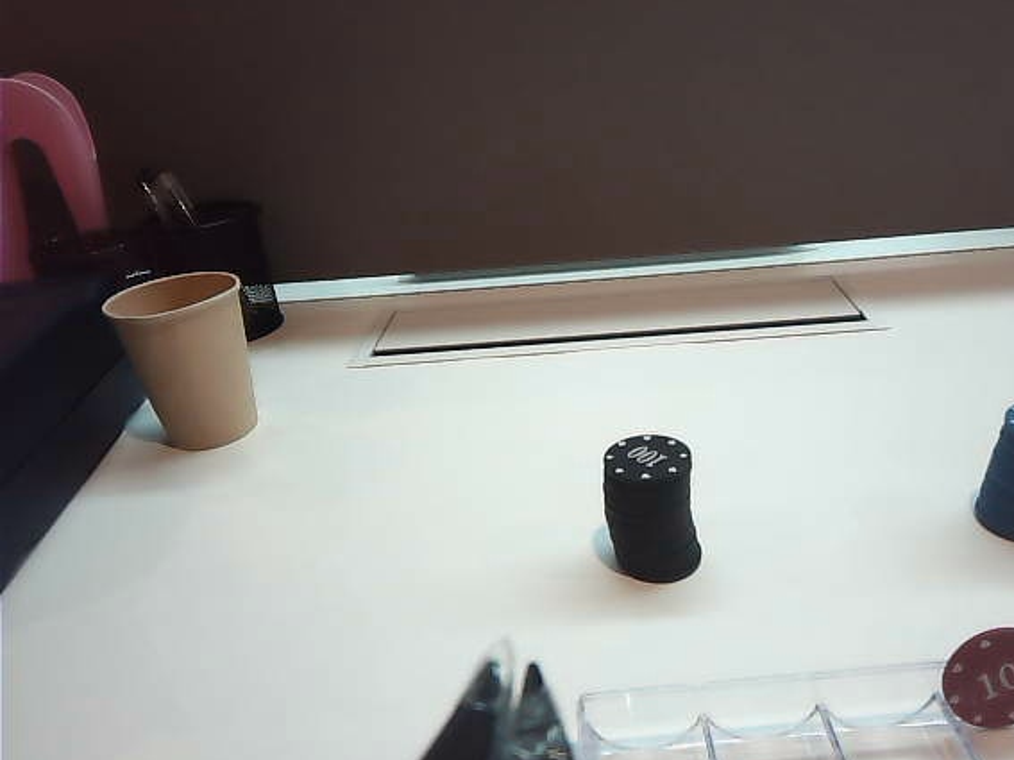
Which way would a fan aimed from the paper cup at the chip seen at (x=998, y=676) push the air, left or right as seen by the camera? Right
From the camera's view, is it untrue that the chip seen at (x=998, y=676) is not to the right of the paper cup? Yes
